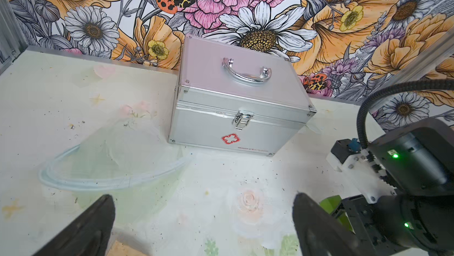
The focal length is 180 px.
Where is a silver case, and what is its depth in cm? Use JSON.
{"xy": [212, 95], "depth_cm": 30.1}
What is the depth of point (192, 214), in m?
0.321
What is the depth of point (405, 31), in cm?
54.1
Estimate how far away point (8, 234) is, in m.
0.249
